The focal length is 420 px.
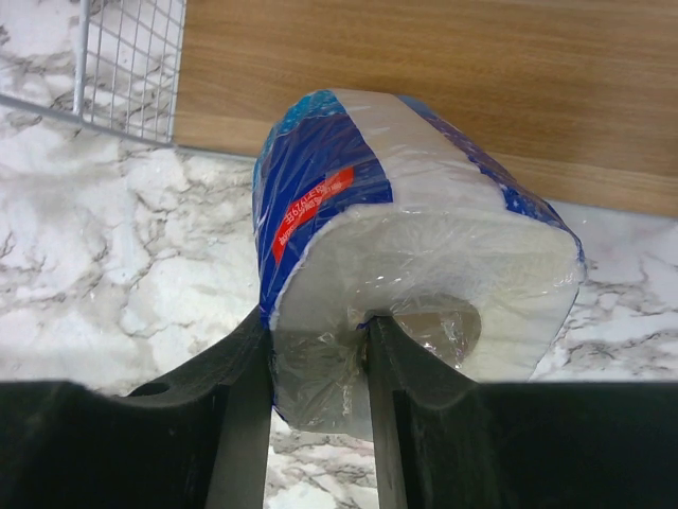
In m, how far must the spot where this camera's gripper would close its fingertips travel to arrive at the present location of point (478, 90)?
0.15

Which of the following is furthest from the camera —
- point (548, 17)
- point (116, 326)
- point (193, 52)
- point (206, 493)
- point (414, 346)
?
point (116, 326)

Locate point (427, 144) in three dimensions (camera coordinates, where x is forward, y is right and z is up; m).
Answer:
(0.127, 0.026, 0.034)

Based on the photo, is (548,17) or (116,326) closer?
(548,17)

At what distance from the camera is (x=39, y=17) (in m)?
0.28

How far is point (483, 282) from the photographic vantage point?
122mm

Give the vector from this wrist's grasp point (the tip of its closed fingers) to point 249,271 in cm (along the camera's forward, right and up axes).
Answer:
(12.1, -5.4, 1.0)

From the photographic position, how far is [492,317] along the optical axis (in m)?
0.13

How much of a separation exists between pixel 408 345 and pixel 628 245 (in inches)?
7.64

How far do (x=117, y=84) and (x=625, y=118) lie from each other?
302 millimetres

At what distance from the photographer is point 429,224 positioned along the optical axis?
102mm

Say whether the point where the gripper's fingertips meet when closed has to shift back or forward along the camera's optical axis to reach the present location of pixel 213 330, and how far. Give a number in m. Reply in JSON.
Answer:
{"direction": "forward", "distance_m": 0.130}

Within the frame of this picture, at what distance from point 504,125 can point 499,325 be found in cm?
13.3

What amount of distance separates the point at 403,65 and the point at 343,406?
0.594 feet

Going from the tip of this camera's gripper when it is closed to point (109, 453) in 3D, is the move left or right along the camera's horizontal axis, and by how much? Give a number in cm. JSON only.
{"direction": "left", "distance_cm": 2.0}

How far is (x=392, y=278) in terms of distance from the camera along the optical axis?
0.371 ft

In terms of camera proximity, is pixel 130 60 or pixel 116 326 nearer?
pixel 130 60

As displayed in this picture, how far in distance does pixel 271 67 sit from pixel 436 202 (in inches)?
7.03

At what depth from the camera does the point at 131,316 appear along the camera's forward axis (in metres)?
0.29

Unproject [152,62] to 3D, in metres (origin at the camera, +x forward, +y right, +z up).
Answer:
(0.264, -0.122, 0.125)

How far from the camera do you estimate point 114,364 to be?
296 millimetres

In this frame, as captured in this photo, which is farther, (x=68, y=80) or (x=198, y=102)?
(x=68, y=80)

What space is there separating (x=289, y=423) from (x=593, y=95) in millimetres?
214

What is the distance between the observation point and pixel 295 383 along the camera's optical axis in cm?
12.5

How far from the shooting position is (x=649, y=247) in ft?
0.74

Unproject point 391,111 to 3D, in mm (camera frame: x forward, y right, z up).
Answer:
(162, 19, 57)

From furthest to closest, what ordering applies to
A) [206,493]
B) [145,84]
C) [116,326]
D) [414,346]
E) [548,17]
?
1. [116,326]
2. [145,84]
3. [548,17]
4. [414,346]
5. [206,493]
